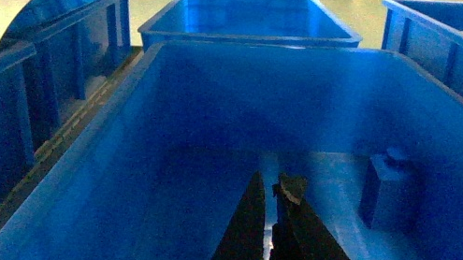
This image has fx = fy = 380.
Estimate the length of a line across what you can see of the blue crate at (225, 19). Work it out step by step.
Actual size ≈ 32.6 cm
Opposite edges: (148, 21), (337, 18)
Apparent size = sqrt((337 - 148)^2 + (21 - 18)^2) = 189 px
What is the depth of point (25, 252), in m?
0.17
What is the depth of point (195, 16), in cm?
91.0
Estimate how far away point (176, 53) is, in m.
0.48
